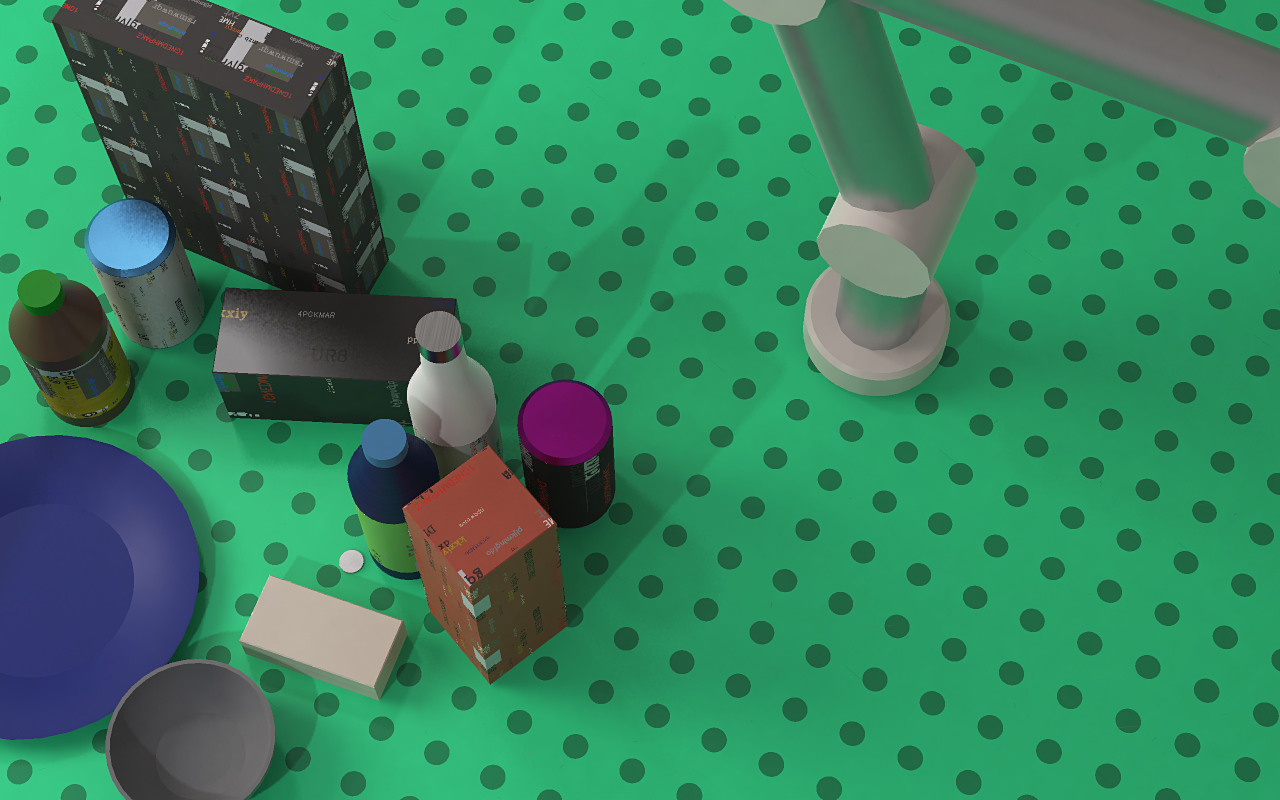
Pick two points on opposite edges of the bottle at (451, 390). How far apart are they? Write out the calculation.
True size ≈ 5.8 cm
Edges: (408, 401), (491, 382)
Size in the image = sqrt((491 - 408)^2 + (401 - 382)^2) = 85 px
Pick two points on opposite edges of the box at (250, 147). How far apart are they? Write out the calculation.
True size ≈ 22.6 cm
Edges: (76, 78), (374, 196)
Size in the image = sqrt((374 - 76)^2 + (196 - 78)^2) = 321 px
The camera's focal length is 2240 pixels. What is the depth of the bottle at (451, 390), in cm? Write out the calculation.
Distance from the camera = focal length * true size / size in the image = 2240 * 5.8 / 85 = 152.8 cm
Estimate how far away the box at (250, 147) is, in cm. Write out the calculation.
Distance from the camera = focal length * true size / size in the image = 2240 * 22.6 / 321 = 157.7 cm
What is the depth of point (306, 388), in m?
1.635
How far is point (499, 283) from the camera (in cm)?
173.7
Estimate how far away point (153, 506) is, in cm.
164.4
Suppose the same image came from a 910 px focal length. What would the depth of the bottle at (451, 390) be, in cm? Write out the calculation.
Distance from the camera = focal length * true size / size in the image = 910 * 5.8 / 85 = 62.1 cm
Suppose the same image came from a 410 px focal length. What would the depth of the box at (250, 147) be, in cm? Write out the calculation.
Distance from the camera = focal length * true size / size in the image = 410 * 22.6 / 321 = 28.9 cm
